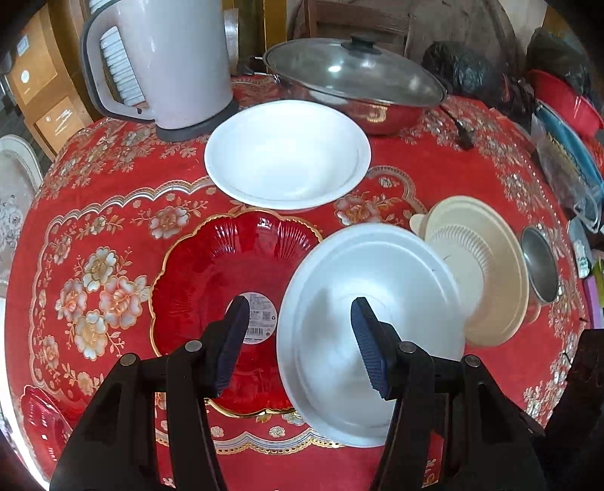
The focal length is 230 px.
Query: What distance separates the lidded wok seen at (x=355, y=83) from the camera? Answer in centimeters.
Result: About 31.4 centimetres
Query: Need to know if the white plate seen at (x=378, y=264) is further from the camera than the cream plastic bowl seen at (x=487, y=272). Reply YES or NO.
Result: NO
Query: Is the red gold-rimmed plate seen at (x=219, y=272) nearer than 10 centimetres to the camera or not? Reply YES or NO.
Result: NO
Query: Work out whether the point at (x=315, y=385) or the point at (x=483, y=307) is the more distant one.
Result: The point at (x=483, y=307)
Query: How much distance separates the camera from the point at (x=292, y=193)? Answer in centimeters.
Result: About 23.4 centimetres
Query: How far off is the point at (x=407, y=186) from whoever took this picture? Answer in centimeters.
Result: About 25.0 centimetres
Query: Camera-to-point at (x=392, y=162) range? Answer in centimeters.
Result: About 26.5 centimetres
